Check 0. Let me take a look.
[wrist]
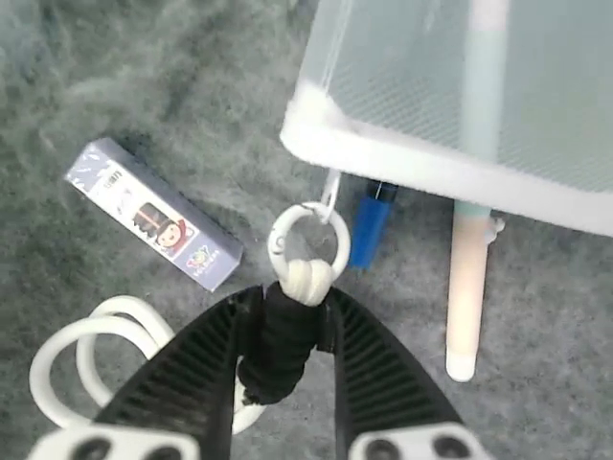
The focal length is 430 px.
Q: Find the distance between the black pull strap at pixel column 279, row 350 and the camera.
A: The camera is separated from the black pull strap at pixel column 279, row 350 by 126 millimetres.
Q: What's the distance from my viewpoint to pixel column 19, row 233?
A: The picture puts pixel column 19, row 233 at a depth of 161 millimetres.
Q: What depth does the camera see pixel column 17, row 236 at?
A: Relative to the camera, pixel column 17, row 236 sits at a depth of 161 millimetres.
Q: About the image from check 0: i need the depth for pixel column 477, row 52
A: From the look of it, pixel column 477, row 52 is 133 millimetres from the camera.
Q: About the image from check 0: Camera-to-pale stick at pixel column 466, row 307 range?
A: The pale stick at pixel column 466, row 307 appears at a camera distance of 163 millimetres.
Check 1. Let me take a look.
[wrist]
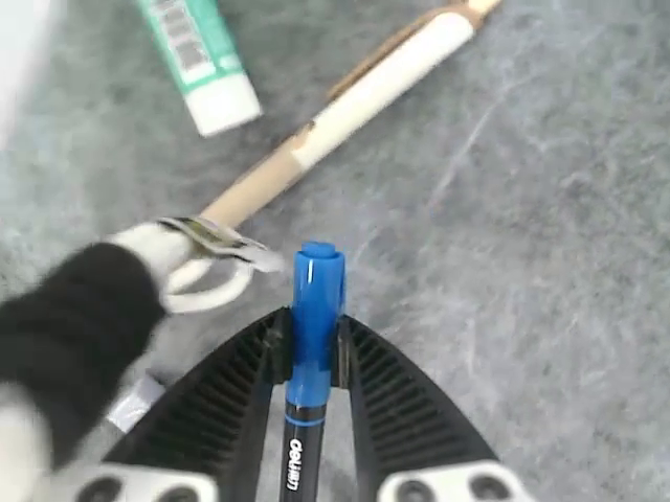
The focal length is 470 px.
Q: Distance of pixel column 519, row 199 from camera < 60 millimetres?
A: No
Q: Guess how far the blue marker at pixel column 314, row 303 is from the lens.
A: Looking through the camera, the blue marker at pixel column 314, row 303 is about 127 millimetres away.
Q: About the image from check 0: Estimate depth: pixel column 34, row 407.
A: Pixel column 34, row 407 sits 194 millimetres from the camera.
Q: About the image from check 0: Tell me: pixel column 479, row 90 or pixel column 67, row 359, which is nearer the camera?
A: Depth-wise, of pixel column 479, row 90 and pixel column 67, row 359, the nearer is pixel column 479, row 90.
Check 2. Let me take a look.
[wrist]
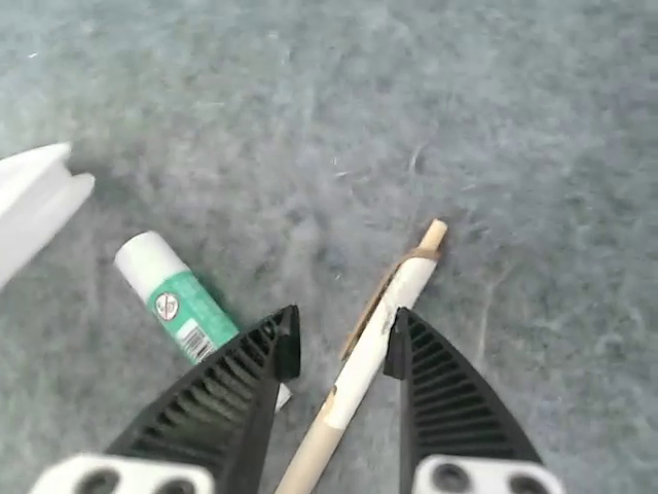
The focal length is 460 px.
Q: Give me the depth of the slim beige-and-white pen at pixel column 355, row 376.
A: Along the camera's viewing axis, the slim beige-and-white pen at pixel column 355, row 376 is 156 millimetres out.
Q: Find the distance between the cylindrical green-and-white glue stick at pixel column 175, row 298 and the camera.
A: From the lens, the cylindrical green-and-white glue stick at pixel column 175, row 298 is about 174 millimetres away.
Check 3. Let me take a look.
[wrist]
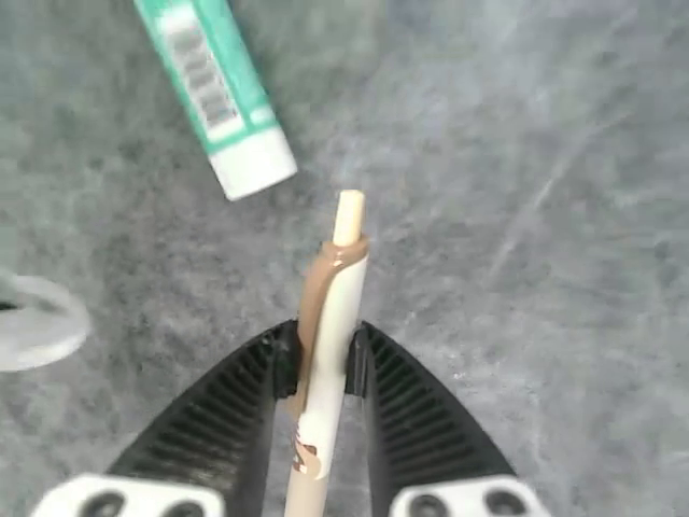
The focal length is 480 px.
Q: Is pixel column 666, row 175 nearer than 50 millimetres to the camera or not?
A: No
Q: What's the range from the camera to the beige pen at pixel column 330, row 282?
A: The picture puts the beige pen at pixel column 330, row 282 at a depth of 119 millimetres.
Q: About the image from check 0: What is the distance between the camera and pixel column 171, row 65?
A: Measured from the camera, pixel column 171, row 65 is 137 millimetres away.
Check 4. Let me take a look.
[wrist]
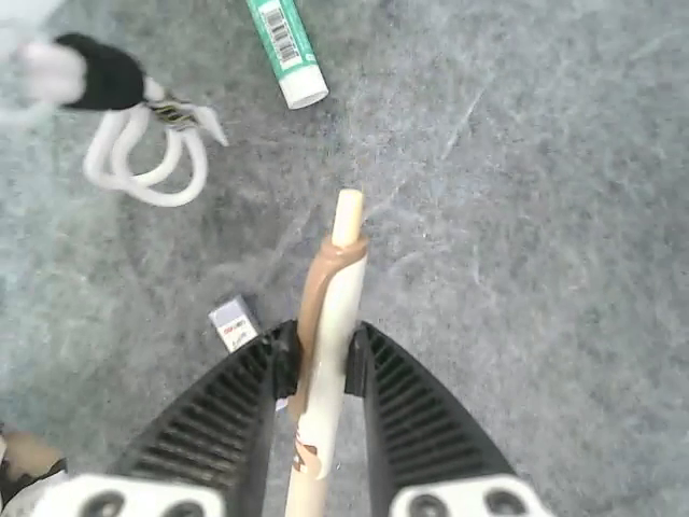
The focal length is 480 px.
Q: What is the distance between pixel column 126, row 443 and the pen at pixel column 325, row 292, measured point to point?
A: The distance separating pixel column 126, row 443 and the pen at pixel column 325, row 292 is roughly 205 millimetres.
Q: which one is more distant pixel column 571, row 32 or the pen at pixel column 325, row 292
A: Comparing the pen at pixel column 325, row 292 and pixel column 571, row 32, the more distant object is pixel column 571, row 32.
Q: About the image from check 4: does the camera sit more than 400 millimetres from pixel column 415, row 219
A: No
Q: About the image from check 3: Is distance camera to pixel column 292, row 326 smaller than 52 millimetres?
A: No
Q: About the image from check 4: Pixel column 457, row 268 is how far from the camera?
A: From the lens, pixel column 457, row 268 is about 243 millimetres away.
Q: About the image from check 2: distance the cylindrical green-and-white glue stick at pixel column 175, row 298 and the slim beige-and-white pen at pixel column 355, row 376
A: As the crow flies, the cylindrical green-and-white glue stick at pixel column 175, row 298 to the slim beige-and-white pen at pixel column 355, row 376 is 73 millimetres.
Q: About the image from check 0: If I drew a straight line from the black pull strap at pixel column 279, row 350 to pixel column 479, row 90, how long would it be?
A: distance from the black pull strap at pixel column 279, row 350 to pixel column 479, row 90 is roughly 101 millimetres
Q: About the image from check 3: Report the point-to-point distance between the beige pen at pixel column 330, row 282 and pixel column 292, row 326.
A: Pixel column 292, row 326 lies at a distance from the beige pen at pixel column 330, row 282 of about 18 millimetres.
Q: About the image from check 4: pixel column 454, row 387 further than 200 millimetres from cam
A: Yes
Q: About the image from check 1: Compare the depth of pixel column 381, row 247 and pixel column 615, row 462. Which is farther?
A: Of pixel column 381, row 247 and pixel column 615, row 462, the more distant from the viewpoint is pixel column 615, row 462.
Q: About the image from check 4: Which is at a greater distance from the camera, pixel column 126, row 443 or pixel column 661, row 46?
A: Looking at pixel column 126, row 443 and pixel column 661, row 46, the one further back is pixel column 126, row 443.
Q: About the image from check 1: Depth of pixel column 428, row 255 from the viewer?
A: From the look of it, pixel column 428, row 255 is 166 millimetres from the camera.
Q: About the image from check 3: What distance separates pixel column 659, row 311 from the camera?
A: Pixel column 659, row 311 appears at a camera distance of 139 millimetres.
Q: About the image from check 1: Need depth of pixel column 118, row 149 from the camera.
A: In camera coordinates, pixel column 118, row 149 has a depth of 156 millimetres.
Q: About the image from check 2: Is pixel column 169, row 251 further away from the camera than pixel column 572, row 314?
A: Yes
